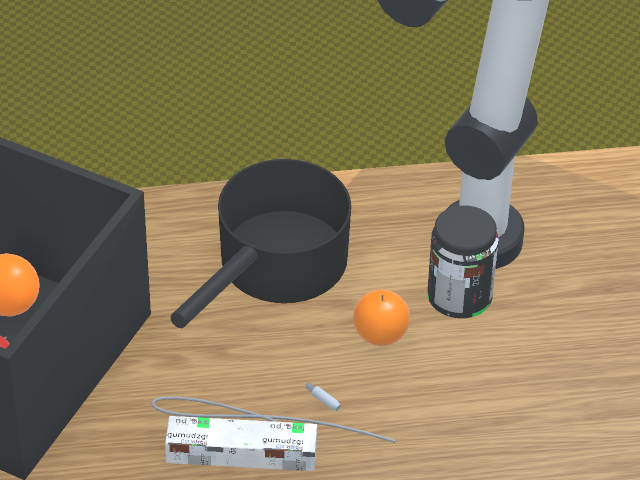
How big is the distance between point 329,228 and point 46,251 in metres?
0.38

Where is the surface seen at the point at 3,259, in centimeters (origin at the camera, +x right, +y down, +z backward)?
(-39.5, 2.4, -280.4)

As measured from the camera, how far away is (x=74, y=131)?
169.72 inches

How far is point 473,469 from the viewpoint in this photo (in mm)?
2688

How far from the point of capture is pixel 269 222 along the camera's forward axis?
2.96 metres

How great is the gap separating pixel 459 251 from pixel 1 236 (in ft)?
1.94

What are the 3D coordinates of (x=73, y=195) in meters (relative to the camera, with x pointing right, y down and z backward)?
(-0.301, -0.054, -2.746)

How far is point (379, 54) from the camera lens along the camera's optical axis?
447.8cm

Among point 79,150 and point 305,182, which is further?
point 79,150

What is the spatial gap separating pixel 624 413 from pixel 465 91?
1.73m

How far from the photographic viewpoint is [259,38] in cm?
450.6

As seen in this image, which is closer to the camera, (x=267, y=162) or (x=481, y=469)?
(x=481, y=469)

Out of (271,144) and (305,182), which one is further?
(271,144)

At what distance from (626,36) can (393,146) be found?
579 millimetres

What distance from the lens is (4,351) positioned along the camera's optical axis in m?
2.52

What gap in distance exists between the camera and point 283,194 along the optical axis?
2.96 meters

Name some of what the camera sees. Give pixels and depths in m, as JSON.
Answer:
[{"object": "pot", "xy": [278, 235], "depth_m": 2.948}, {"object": "plug", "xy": [323, 397], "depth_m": 2.747}]

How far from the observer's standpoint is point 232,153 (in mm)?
4275
